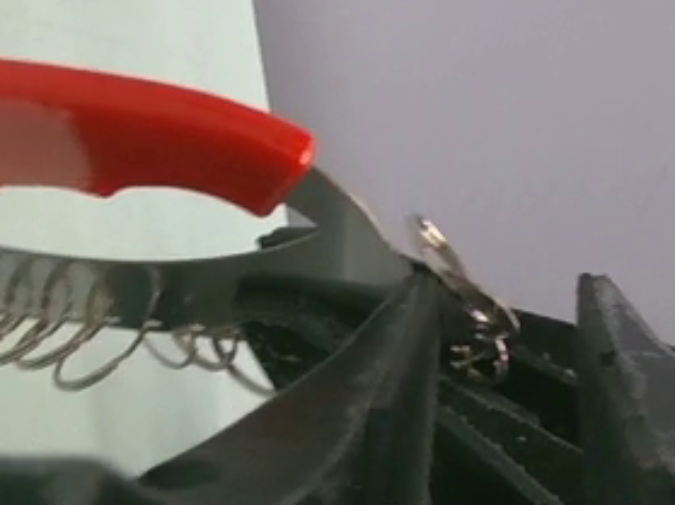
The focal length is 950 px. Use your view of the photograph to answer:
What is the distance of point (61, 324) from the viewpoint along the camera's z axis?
0.651 ft

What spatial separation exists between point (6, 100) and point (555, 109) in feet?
2.21

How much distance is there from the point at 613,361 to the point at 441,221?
693 millimetres

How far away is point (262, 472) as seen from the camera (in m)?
0.08

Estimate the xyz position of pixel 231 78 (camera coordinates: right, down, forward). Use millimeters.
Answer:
(-73, -123, 680)

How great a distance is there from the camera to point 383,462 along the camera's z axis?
88 mm

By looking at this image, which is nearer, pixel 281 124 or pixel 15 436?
pixel 281 124

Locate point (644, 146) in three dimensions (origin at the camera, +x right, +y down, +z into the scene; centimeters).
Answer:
(25.0, -8.7, 74.3)

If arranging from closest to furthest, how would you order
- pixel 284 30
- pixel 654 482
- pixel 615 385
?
pixel 654 482, pixel 615 385, pixel 284 30

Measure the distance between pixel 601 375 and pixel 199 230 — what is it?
50.6 centimetres

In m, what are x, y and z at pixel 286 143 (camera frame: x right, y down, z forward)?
(-0.006, -0.014, 0.123)

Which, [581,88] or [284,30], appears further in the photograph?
[284,30]

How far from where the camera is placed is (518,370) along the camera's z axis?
0.19m

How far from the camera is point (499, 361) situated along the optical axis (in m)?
0.18

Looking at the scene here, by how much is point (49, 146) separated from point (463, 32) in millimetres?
673

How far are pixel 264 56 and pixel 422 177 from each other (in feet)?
0.55

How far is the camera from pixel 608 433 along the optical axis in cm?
9.4

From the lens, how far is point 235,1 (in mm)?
712

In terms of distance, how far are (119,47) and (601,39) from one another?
1.313 ft

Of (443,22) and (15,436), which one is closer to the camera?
(15,436)

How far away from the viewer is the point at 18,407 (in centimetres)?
40.6

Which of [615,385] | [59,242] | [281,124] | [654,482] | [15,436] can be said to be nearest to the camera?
[654,482]

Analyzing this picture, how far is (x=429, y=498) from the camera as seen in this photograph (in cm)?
19.8
